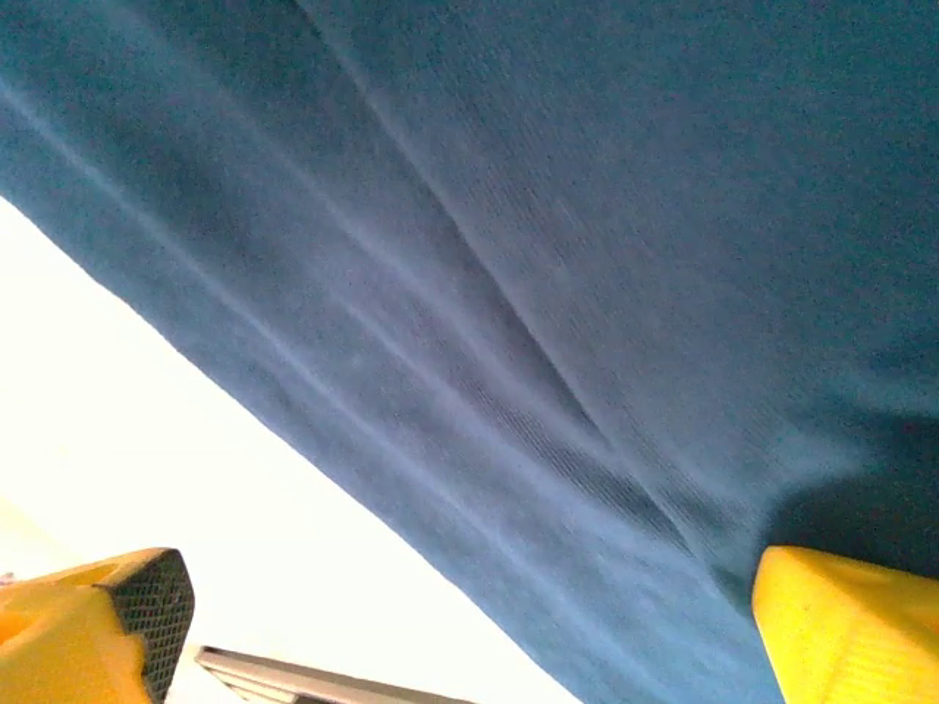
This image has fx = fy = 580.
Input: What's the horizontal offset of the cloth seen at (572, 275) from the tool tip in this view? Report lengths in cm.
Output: Roughly 1.4 cm to the right for the cloth seen at (572, 275).
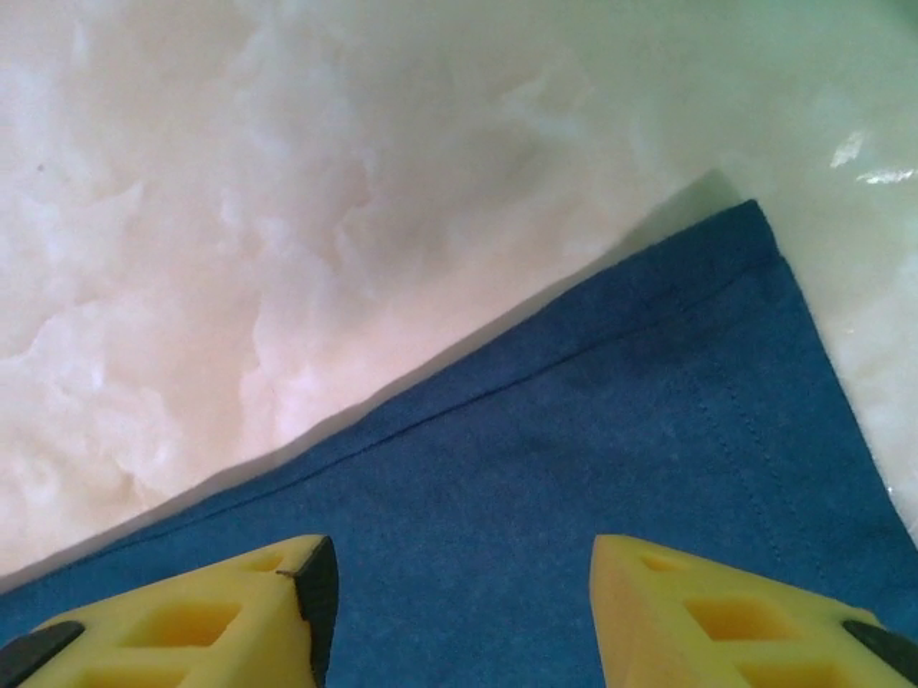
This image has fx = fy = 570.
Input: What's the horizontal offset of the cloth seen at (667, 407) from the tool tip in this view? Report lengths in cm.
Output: Roughly 4.4 cm to the right for the cloth seen at (667, 407).
